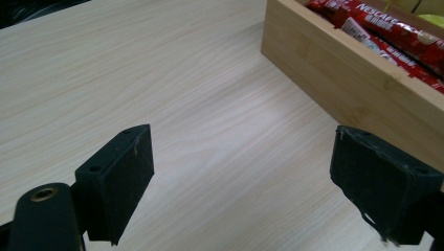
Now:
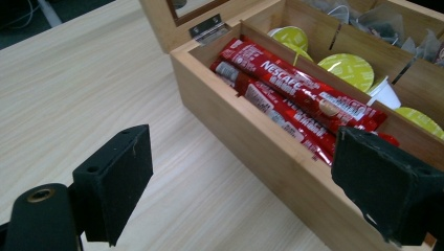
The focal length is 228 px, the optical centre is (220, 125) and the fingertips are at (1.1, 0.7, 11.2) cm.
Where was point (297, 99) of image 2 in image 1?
[392, 33]
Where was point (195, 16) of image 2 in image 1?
out of view
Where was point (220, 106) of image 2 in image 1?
[314, 39]
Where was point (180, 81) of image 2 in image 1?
[269, 23]
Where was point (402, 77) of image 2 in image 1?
out of view
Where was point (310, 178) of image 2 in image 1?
[404, 92]
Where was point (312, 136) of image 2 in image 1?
[404, 65]
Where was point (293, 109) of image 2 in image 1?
[385, 44]
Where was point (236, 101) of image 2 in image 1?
[333, 32]
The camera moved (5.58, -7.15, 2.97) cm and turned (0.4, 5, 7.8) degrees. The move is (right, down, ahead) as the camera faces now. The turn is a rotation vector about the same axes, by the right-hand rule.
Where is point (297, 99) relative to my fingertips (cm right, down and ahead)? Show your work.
Same point in image 1: (392, 33)
Lens distortion: small
Corrected for the turn = (392, 33) rotated by (-0.4, -5, -7.8) degrees = (349, 20)
Disparity in y = 20 - 99 = -79 px
Pixels from centre = 20 - 125 = -105 px
Depth = (focal length * move down - pixels from centre * move ahead) / disparity = (228 * (-7.15) - (-105) * 2.97) / (-79) = (-1630.2 - (-311.85)) / (-79) = -1318.35 / (-79) = 16.7 cm
Right of the camera = (x - centre x) * depth / focal length = (297 - 220) * 16.7 / 228 = 5.6 cm
Down from the camera = (y - centre y) * depth / focal length = (99 - 125) * 16.7 / 228 = -1.9 cm
From the fingertips = (right, down, depth) - fingertips = (5.6, -1.9, 16.7) - (1.1, 0.7, 11.2) = (4.5, -2.6, 5.5) cm
Would the fingertips close on that exact spot? no
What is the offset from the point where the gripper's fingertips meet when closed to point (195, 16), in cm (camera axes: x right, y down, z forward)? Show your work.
Same point in image 1: out of view, so can't triangulate
Estimated depth: about 20.8 cm
Right of the camera = (x - centre x) * depth / focal length = (195 - 220) * 20.8 / 228 = -2.3 cm
Down from the camera = (y - centre y) * depth / focal length = (16 - 125) * 20.8 / 228 = -9.9 cm
From the fingertips = (right, down, depth) - fingertips = (-2.3, -9.9, 20.8) - (1.1, 0.7, 11.2) = (-3.4, -10.6, 9.6) cm
Would the fingertips close on that exact spot? no
